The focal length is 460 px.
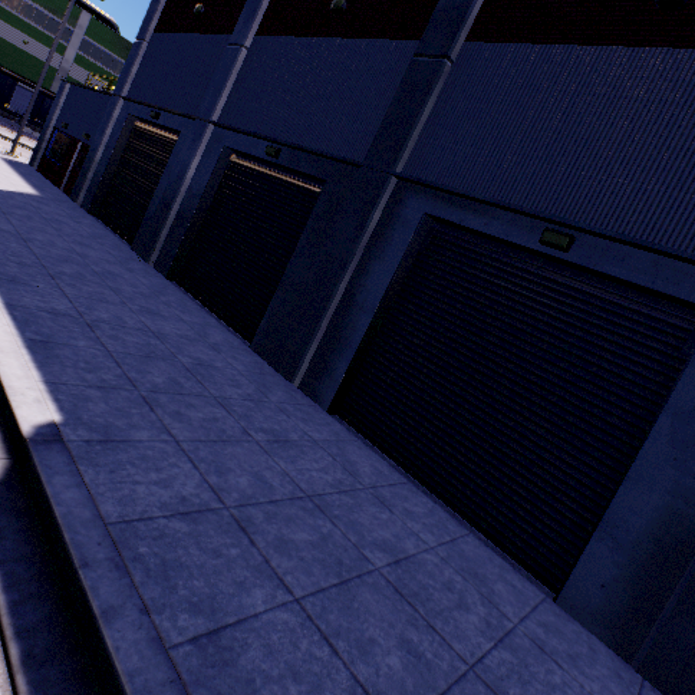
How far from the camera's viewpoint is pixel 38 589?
3.53 metres

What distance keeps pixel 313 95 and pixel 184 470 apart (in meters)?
10.0

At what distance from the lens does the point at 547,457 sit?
279 inches

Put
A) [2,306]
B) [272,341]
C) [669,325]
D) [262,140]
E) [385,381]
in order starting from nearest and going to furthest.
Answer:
[669,325]
[2,306]
[385,381]
[272,341]
[262,140]

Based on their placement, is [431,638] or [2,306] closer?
[431,638]

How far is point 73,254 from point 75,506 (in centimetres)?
970

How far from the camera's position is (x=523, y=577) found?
656cm

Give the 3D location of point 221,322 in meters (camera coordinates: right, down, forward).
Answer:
(-3.39, -0.74, 12.66)

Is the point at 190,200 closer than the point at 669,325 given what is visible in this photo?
No

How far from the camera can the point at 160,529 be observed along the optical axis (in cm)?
432

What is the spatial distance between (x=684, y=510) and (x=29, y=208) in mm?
17807

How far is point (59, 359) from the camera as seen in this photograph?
6.38 meters

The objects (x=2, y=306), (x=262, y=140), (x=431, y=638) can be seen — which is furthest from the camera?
(x=262, y=140)

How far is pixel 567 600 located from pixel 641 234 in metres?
5.20

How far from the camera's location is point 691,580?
5.41m

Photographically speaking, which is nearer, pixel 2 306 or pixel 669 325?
pixel 669 325

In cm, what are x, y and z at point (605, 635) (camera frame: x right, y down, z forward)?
(332, 367, 605)

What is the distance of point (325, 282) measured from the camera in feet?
32.3

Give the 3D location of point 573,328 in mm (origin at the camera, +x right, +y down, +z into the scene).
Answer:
(3576, -326, 7083)

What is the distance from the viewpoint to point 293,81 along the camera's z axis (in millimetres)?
12089

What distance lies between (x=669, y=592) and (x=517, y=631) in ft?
6.77

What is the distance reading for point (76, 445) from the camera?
4.88 meters

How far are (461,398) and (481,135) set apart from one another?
4.88 m
